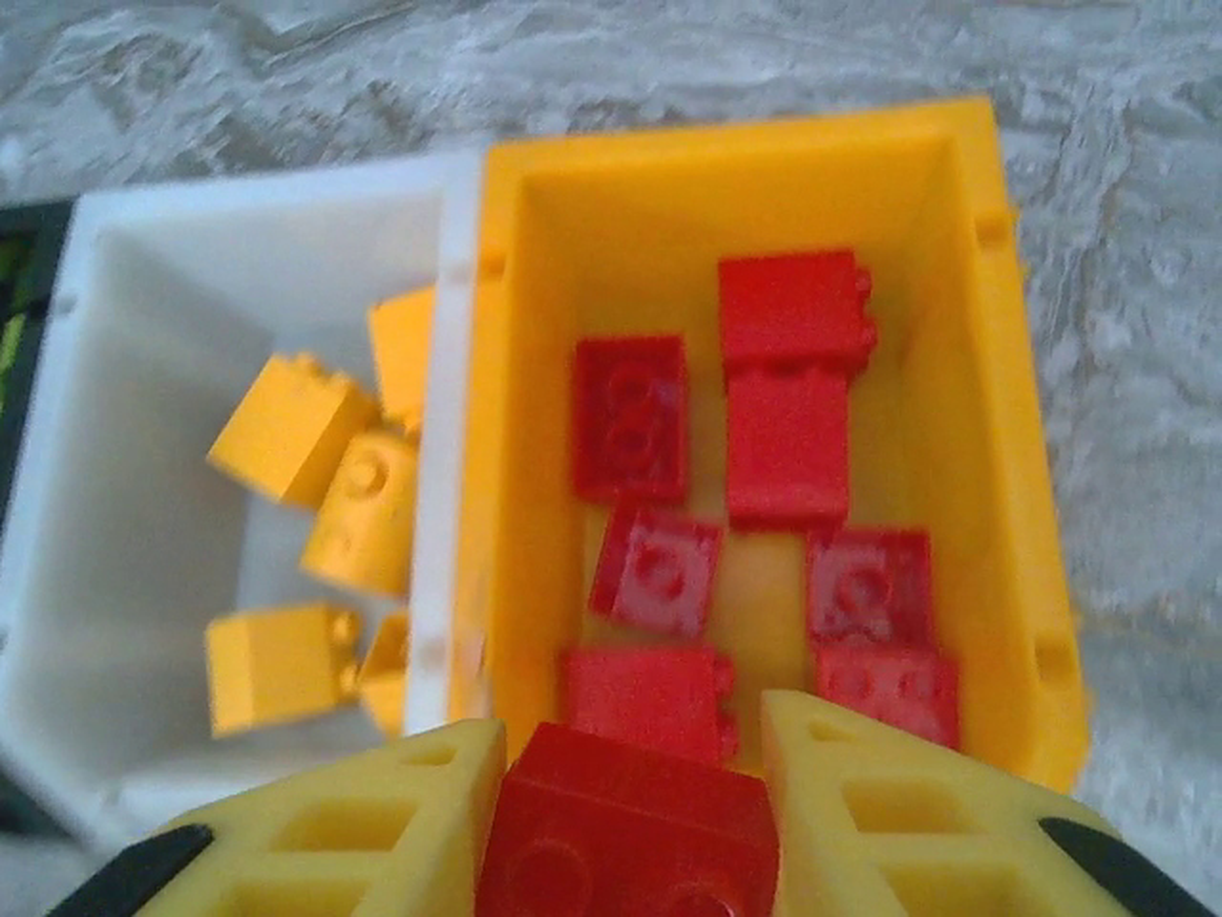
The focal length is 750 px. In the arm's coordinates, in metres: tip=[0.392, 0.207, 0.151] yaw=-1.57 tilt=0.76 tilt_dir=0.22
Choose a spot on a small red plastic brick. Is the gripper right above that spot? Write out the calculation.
Small red plastic brick: at (627, 851)
Spot straight below the gripper: (622, 741)
Error right in the image ≈ 0.004 m
Error up in the image ≈ -0.009 m
Image right, in the arm's axes = (cos(yaw), sin(yaw)) = (cos(-1.57), sin(-1.57)) = (0.001, -1.000)
Image up, in the arm's axes = (-sin(yaw), cos(yaw)) = (1.000, 0.001)
Move = error right × image right + error up × image up = 0.004 × (0.001, -1.000) + (-0.009) × (1.000, 0.001) = (-0.009, -0.004) m
Goal = tip + move = (0.392, 0.207) + (-0.009, -0.004) = (0.383, 0.203) m
Distance to move = √((-0.009)² + (-0.004)²) = 0.010 m
Lined up (within 0.02 m)? 0.010 < 0.02, so yes
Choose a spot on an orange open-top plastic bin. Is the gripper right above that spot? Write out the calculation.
Orange open-top plastic bin: at (997, 344)
Spot straight below the gripper: (622, 741)
Error right in the image ≈ 0.069 m
Error up in the image ≈ 0.073 m
Image right, in the arm's axes = (cos(yaw), sin(yaw)) = (cos(-1.57), sin(-1.57)) = (0.001, -1.000)
Image up, in the arm's axes = (-sin(yaw), cos(yaw)) = (1.000, 0.001)
Move = error right × image right + error up × image up = 0.069 × (0.001, -1.000) + 0.073 × (1.000, 0.001) = (0.073, -0.069) m
Goal = tip + move = (0.392, 0.207) + (0.073, -0.069) = (0.465, 0.138) m
Distance to move = √(0.073² + (-0.069)²) = 0.100 m
Lined up (within 0.02 m)? 0.100 ≥ 0.02, so no
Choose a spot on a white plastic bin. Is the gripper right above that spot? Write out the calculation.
White plastic bin: at (96, 440)
Spot straight below the gripper: (622, 741)
Error right in the image ≈ -0.155 m
Error up in the image ≈ 0.072 m
Image right, in the arm's axes = (cos(yaw), sin(yaw)) = (cos(-1.57), sin(-1.57)) = (0.001, -1.000)
Image up, in the arm's axes = (-sin(yaw), cos(yaw)) = (1.000, 0.001)
Move = error right × image right + error up × image up = -0.155 × (0.001, -1.000) + 0.072 × (1.000, 0.001) = (0.072, 0.155) m
Goal = tip + move = (0.392, 0.207) + (0.072, 0.155) = (0.464, 0.362) m
Distance to move = √(0.072² + 0.155²) = 0.171 m
Lined up (within 0.02 m)? 0.171 ≥ 0.02, so no
